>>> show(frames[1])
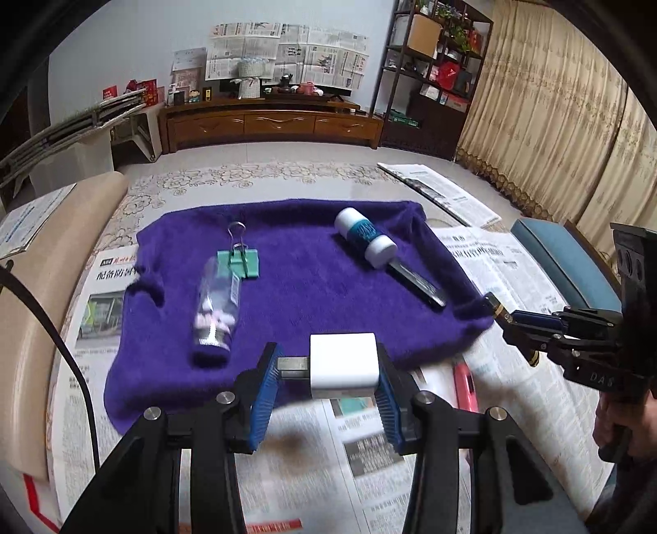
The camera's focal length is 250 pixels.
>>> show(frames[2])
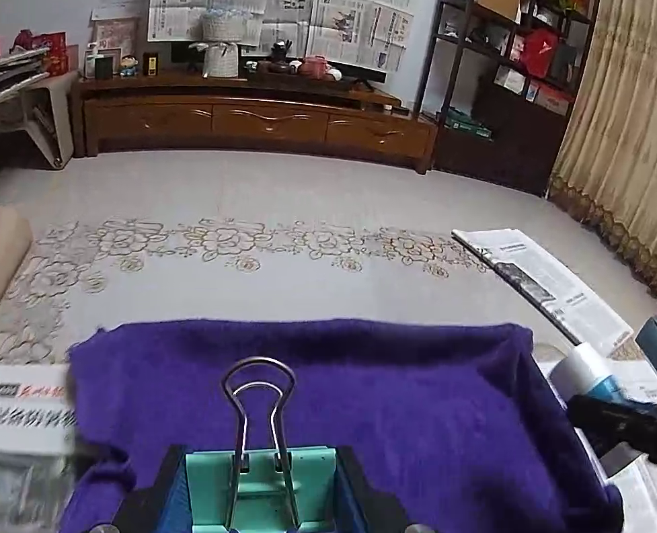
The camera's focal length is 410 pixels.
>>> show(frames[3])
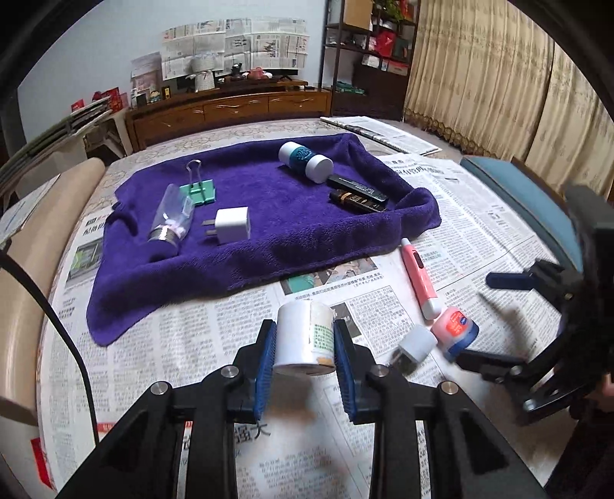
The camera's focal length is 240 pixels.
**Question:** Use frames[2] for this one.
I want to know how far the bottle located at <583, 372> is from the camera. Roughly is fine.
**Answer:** 8 inches

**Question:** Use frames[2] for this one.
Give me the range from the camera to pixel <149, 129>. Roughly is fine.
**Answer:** 70 inches

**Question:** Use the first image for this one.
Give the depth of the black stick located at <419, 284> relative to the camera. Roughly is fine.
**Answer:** 10 inches

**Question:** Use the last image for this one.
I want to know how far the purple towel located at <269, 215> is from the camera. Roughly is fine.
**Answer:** 10 inches

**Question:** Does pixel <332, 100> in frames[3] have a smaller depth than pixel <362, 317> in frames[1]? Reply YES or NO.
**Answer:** NO

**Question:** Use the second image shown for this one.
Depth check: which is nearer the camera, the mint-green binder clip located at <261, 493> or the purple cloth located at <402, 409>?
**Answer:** The mint-green binder clip

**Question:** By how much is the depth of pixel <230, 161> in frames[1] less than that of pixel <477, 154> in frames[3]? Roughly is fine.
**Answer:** 9 inches

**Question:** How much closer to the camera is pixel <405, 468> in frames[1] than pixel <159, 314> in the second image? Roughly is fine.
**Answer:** 7 inches

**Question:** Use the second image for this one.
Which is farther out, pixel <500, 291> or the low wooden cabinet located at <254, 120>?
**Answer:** The low wooden cabinet located at <254, 120>

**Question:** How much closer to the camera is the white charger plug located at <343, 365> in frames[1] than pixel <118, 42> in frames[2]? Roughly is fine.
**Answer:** 67 inches

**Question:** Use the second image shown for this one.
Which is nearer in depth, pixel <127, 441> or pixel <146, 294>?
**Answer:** Pixel <127, 441>

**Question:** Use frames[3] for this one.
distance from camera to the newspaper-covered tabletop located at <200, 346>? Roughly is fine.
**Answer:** 6 inches

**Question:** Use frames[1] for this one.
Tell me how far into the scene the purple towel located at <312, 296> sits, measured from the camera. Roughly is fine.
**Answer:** 10 inches

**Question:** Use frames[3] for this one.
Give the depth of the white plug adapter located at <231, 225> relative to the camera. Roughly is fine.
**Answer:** 8 inches

